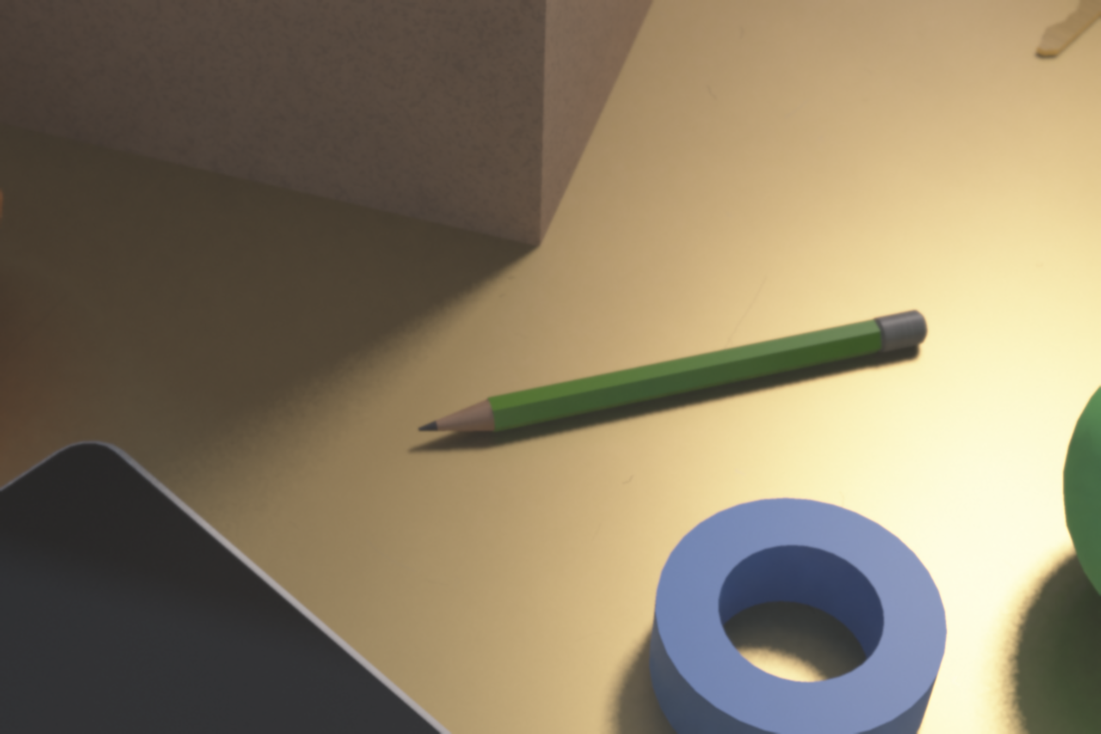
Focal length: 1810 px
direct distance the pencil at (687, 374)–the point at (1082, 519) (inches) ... 3.8
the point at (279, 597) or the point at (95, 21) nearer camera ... point at (279, 597)
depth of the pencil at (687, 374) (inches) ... 16.0
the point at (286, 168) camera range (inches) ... 17.8
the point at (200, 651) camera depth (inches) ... 13.8
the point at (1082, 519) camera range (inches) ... 13.6
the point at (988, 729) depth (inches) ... 13.9
